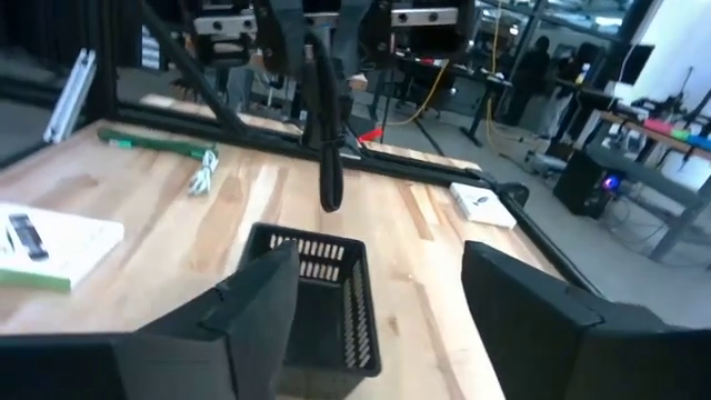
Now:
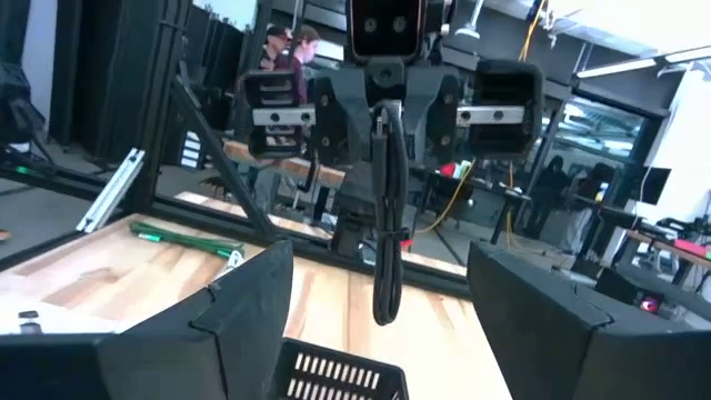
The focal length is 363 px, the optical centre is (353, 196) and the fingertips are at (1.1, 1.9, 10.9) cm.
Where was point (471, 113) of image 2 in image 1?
[408, 15]
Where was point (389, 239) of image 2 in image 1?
[328, 148]
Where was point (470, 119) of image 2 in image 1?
[407, 21]
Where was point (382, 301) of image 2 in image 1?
[327, 196]
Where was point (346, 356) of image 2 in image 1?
[314, 235]
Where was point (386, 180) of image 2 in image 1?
[320, 98]
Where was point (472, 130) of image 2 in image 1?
[411, 31]
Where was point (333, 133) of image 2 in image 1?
[275, 44]
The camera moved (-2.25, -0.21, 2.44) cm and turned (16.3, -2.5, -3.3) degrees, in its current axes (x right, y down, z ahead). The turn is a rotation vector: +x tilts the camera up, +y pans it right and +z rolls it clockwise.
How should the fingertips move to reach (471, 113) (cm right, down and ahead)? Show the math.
In image 1: (408, 15)
Lens distortion: small
Without the rotation = (408, 15) rotated by (-16.3, 2.5, 3.3) degrees = (425, 133)
Shift in x = 425 − 471 = -46 px
Pixels from centre = 425 − 353 = 72 px
Depth = (focal length × move right − pixels from centre × move ahead) ÷ shift = (363 × (-2.25) − 72 × 2.44) ÷ (-46) = (-816.75 − 175.68) ÷ (-46) = -992.43 ÷ (-46) = 21.6 cm
Right of the camera = (x − centre x) × depth ÷ focal length = (471 − 353) × 21.6 ÷ 363 = 7.0 cm
Down from the camera = (y − centre y) × depth ÷ focal length = (113 − 196) × 21.6 ÷ 363 = -4.9 cm
From the fingertips = (right, down, depth) − fingertips = (7.0, -4.9, 21.6) − (1.1, 1.9, 10.9) = (5.9, -6.8, 10.7) cm
Between the fingers? no
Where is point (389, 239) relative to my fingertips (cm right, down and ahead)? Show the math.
In image 1: (328, 148)
Lens distortion: small
Without the rotation = (328, 148) rotated by (-16.3, 2.5, 3.3) degrees = (344, 251)
Shift in x = 344 − 389 = -45 px
Pixels from centre = 344 − 353 = -9 px
Depth = (focal length × move right − pixels from centre × move ahead) ÷ shift = (363 × (-2.25) − (-9) × 2.44) ÷ (-45) = (-816.75 − (-21.96)) ÷ (-45) = -794.79 ÷ (-45) = 17.7 cm
Right of the camera = (x − centre x) × depth ÷ focal length = (389 − 353) × 17.7 ÷ 363 = 1.8 cm
Down from the camera = (y − centre y) × depth ÷ focal length = (239 − 196) × 17.7 ÷ 363 = 2.1 cm
From the fingertips = (right, down, depth) − fingertips = (1.8, 2.1, 17.7) − (1.1, 1.9, 10.9) = (0.7, 0.2, 6.8) cm
Between the fingers? no
